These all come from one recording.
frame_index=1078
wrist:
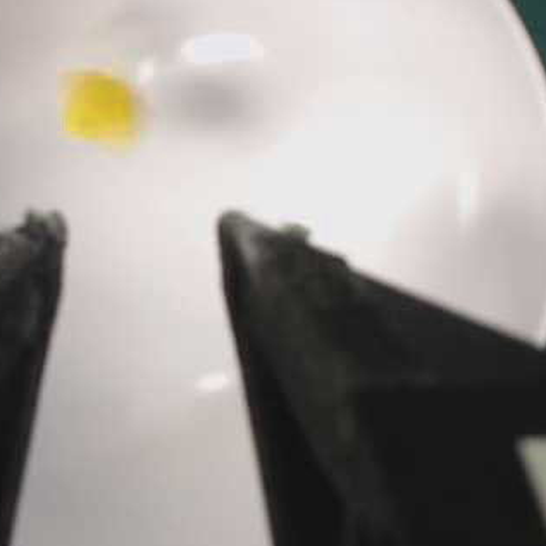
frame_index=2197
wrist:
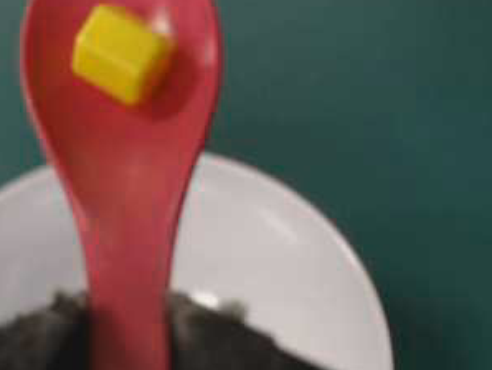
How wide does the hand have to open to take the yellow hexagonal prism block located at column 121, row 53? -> 15 mm.
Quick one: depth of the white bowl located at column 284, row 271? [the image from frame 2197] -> 351 mm.
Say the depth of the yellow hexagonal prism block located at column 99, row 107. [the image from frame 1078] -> 266 mm.
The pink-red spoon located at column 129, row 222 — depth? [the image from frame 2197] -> 158 mm.
